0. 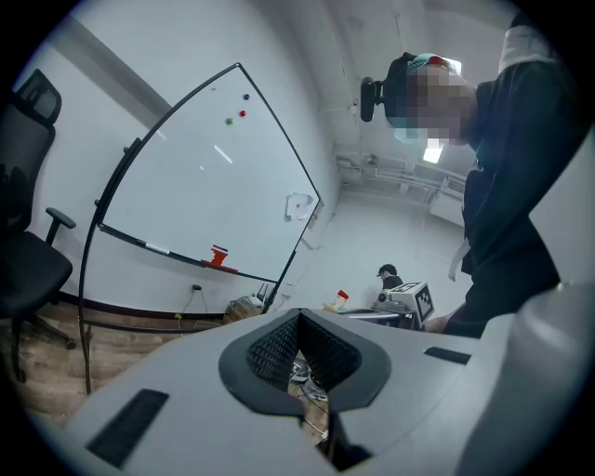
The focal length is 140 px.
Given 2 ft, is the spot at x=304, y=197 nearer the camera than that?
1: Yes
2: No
2: No
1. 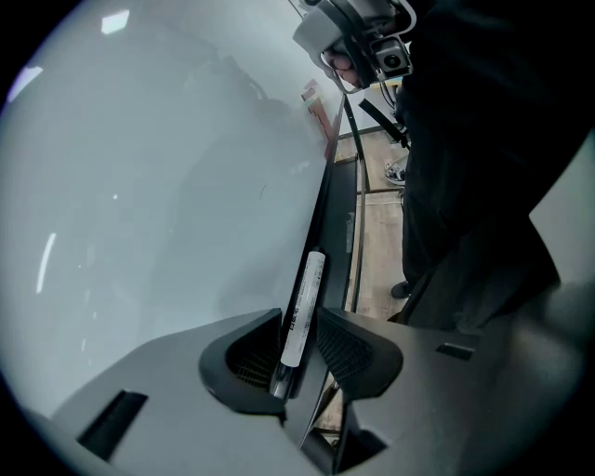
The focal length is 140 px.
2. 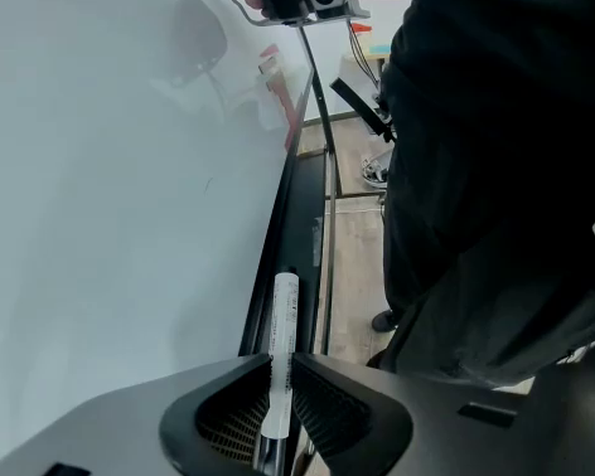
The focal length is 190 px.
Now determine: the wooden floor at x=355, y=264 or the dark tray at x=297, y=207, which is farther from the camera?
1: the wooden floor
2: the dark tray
1: the wooden floor
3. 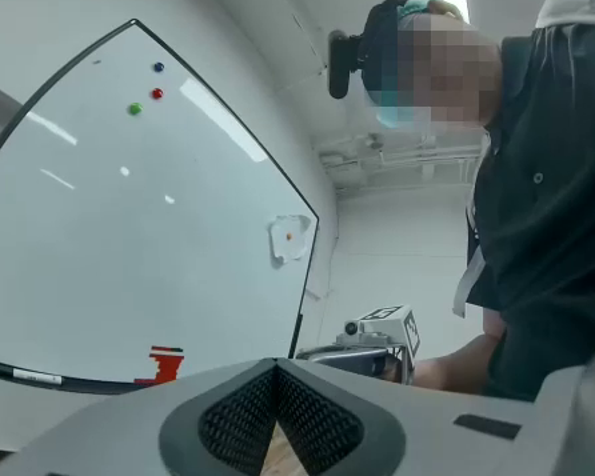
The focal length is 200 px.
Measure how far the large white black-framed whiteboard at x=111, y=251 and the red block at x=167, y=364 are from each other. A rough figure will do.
1 ft
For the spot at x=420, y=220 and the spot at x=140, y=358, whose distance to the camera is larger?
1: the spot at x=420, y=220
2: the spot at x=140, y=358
1: the spot at x=420, y=220
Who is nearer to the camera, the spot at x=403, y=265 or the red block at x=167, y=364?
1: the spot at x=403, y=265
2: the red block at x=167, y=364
2: the red block at x=167, y=364
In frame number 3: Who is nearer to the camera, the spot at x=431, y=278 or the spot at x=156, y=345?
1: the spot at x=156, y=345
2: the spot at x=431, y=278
1: the spot at x=156, y=345
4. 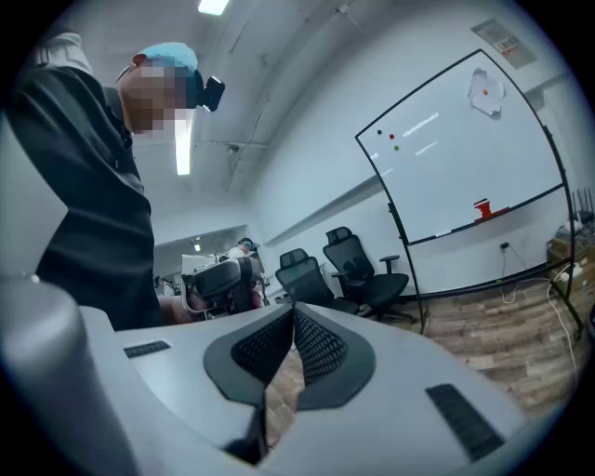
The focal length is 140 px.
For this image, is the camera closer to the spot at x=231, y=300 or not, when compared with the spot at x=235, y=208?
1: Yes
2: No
1: Yes
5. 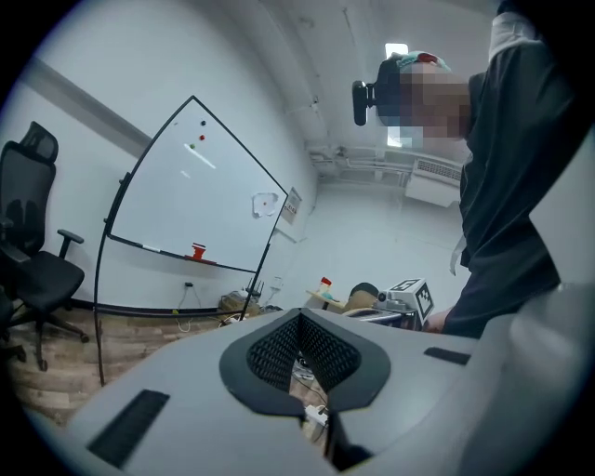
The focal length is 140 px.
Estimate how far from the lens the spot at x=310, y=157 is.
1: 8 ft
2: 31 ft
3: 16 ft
1: 8 ft
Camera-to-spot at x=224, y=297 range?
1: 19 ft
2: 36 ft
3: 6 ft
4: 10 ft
3: 6 ft
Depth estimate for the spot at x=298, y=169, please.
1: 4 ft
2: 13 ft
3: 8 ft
3: 8 ft
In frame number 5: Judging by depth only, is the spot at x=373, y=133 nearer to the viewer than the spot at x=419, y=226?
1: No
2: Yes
2: Yes
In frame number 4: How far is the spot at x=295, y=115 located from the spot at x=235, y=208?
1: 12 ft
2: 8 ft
2: 8 ft
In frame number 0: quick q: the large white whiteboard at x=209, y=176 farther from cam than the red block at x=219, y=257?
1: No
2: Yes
1: No
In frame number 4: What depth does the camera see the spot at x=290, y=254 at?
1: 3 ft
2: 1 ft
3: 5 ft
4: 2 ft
3: 5 ft
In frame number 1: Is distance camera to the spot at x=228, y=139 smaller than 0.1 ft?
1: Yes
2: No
2: No
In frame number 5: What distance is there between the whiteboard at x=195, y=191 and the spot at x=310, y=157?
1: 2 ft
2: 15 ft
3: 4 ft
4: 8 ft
4: 8 ft
